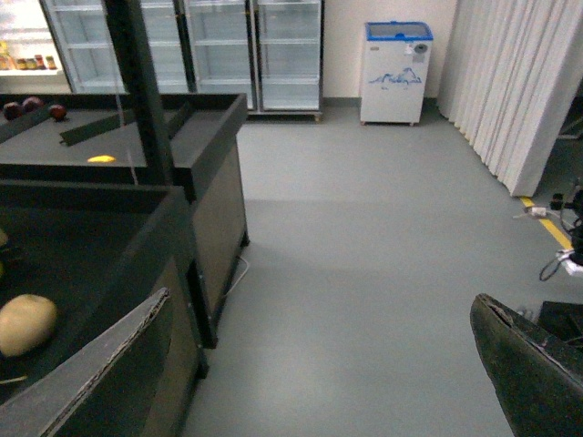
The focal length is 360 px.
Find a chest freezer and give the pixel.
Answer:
[396,68]

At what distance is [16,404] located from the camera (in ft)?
0.201

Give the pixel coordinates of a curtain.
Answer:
[519,82]

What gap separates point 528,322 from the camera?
0.277 feet

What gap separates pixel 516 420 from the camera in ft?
0.271

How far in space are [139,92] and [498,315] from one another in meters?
0.899

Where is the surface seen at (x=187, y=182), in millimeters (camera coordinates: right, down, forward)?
(-274, -106, 950)

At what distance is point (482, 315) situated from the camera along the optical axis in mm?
95

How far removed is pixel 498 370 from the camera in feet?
0.287

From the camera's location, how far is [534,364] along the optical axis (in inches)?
3.01

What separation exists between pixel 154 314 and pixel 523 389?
86 millimetres

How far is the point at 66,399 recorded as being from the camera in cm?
6.2

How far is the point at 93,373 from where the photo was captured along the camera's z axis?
67 mm

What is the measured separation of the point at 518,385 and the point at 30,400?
9.8cm

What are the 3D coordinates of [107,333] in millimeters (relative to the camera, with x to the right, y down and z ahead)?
(-39, 24, 77)
